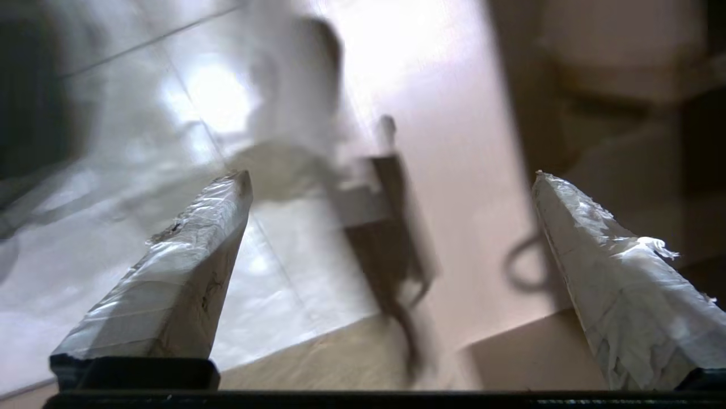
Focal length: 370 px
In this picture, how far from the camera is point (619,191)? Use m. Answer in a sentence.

The z-distance from the camera to point (619,191) is 0.368 m.

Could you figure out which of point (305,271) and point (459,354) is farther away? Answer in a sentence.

Given point (305,271) and point (459,354), the farther one from the lens is point (305,271).

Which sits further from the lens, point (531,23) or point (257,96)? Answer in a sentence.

In terms of distance to the camera, between point (257,96) and point (531,23) the larger belongs to point (257,96).

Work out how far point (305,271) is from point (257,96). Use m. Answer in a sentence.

The straight-line distance between point (305,271) and point (257,96) is 0.300 m.

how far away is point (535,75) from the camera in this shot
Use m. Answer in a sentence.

In this image, the depth of point (535,75) is roughly 0.324 m.

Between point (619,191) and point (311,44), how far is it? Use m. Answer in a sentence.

As the crow flies, point (311,44) to point (619,191) is 0.425 m.

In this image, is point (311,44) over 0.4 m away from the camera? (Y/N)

Y

